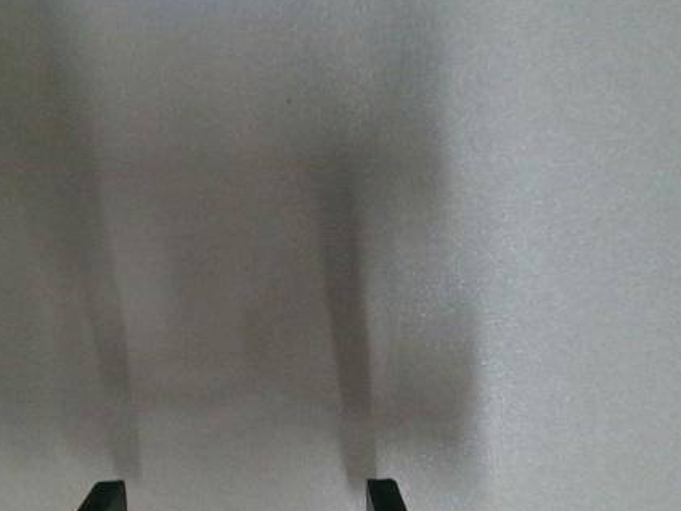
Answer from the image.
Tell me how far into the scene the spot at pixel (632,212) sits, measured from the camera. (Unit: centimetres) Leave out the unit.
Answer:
16.4
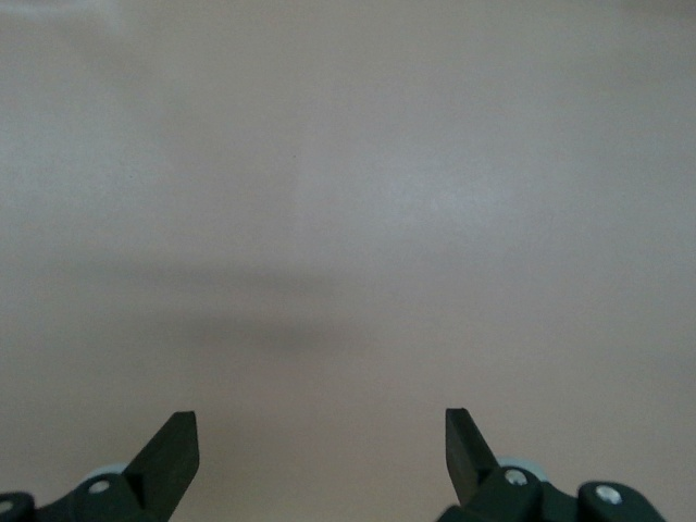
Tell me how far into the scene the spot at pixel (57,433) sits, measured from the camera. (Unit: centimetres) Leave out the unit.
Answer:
65.8
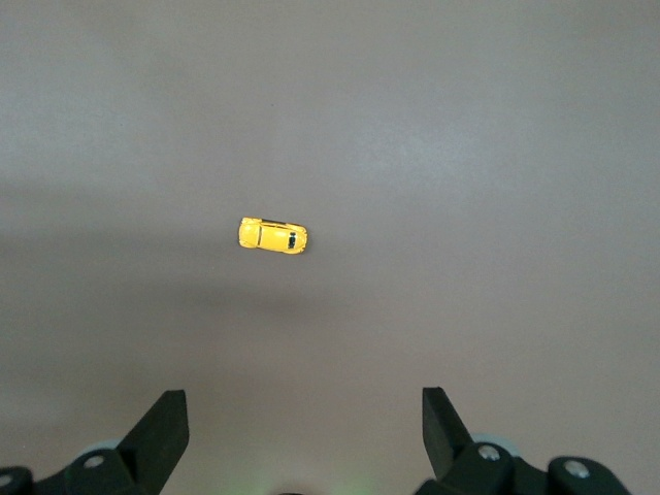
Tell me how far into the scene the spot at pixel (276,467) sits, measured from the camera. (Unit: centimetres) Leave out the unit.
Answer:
71.2
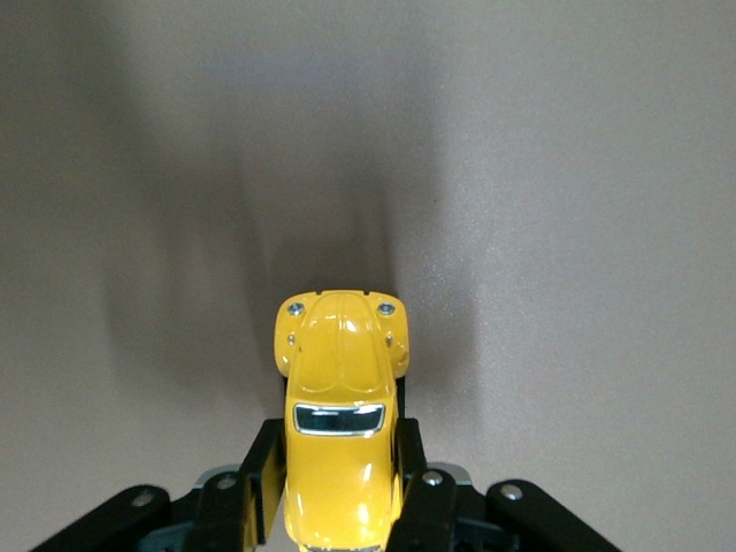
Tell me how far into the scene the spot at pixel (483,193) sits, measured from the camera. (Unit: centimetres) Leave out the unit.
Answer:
16.1
